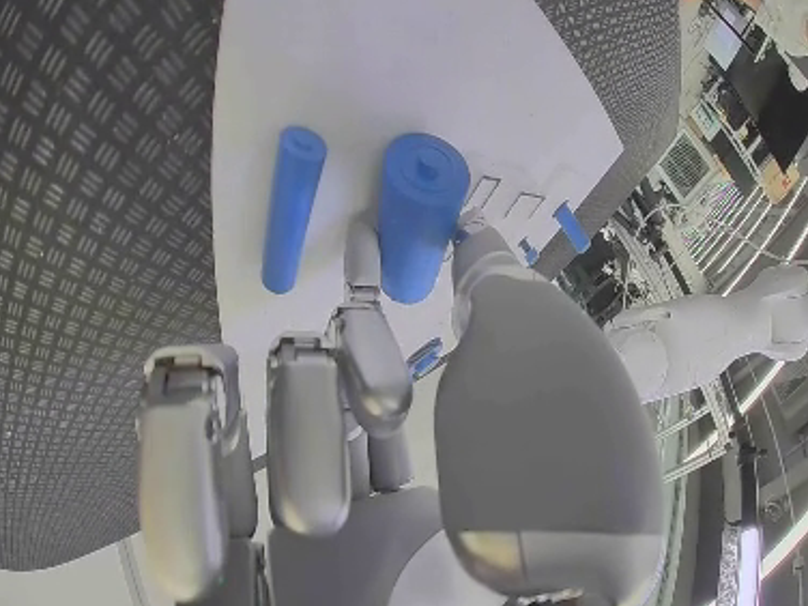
What's the span of the thin rod along its longest direction? Use millimetres. No need to be exact. Just the number.
48

From the camera, how far is the thin rod? Use millimetres. No need to be exact. Just the number.
78

